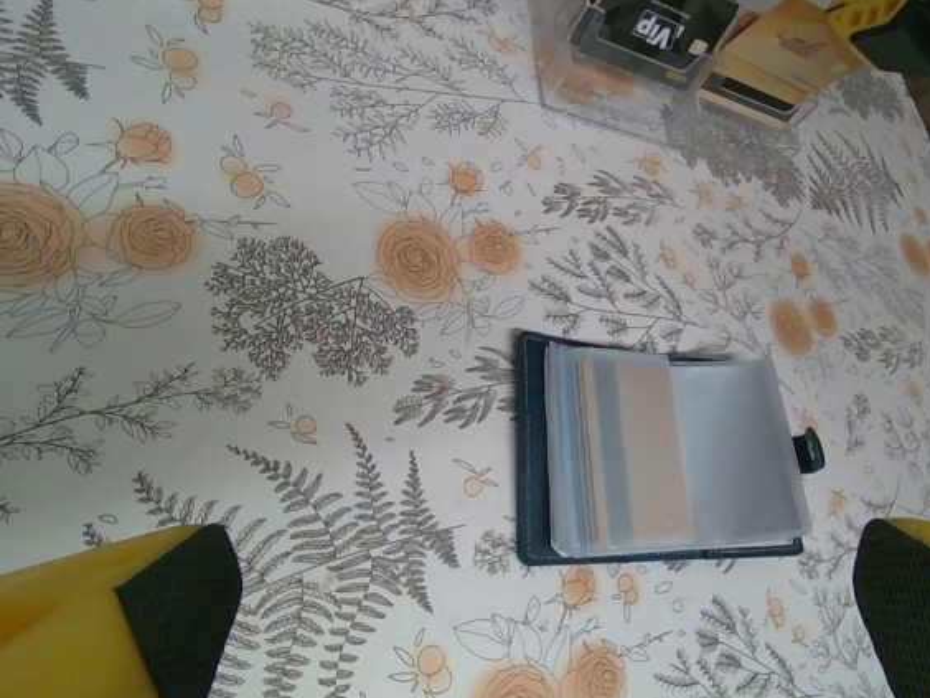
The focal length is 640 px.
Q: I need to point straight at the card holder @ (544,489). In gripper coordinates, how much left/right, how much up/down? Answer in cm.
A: 0.3 right, then 12.1 down
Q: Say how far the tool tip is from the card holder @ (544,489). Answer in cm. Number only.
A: 19.5
